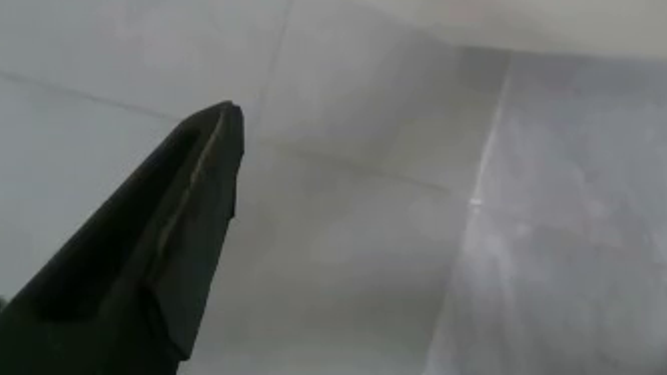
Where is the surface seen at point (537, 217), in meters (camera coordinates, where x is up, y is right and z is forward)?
(-0.045, 0.295, 0.922)

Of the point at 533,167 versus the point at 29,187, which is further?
the point at 533,167

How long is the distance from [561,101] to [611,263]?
251mm

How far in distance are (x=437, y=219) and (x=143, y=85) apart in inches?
18.56

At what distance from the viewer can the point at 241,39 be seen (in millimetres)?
779

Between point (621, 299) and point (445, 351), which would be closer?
point (621, 299)

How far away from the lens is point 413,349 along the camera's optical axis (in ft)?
3.405

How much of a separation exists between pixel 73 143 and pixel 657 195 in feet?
2.200

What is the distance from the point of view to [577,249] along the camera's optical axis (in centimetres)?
85.5

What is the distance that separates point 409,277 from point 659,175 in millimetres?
398

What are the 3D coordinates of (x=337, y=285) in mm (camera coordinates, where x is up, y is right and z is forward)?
(-136, 8, 936)

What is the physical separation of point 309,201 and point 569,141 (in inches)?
14.73

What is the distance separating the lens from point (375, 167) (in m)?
0.919

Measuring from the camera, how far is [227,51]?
2.541 feet

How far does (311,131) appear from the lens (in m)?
0.857

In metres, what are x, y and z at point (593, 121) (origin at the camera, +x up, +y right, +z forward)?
(0.091, 0.360, 0.865)

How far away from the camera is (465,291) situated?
1.014 metres

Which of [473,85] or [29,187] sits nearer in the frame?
[29,187]

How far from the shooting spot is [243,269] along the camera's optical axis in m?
0.856

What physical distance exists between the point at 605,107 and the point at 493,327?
36.0cm

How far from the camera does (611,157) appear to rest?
2.739 ft
